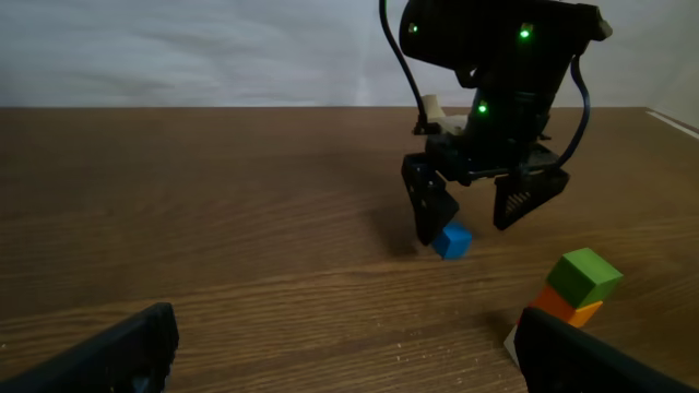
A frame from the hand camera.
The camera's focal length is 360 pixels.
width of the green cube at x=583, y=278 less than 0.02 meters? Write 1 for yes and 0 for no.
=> 0
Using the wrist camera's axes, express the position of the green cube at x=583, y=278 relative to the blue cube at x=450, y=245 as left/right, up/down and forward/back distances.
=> 0.048 meters to the right, 0.005 meters down, 0.127 meters back
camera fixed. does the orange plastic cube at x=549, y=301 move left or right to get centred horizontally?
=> Left
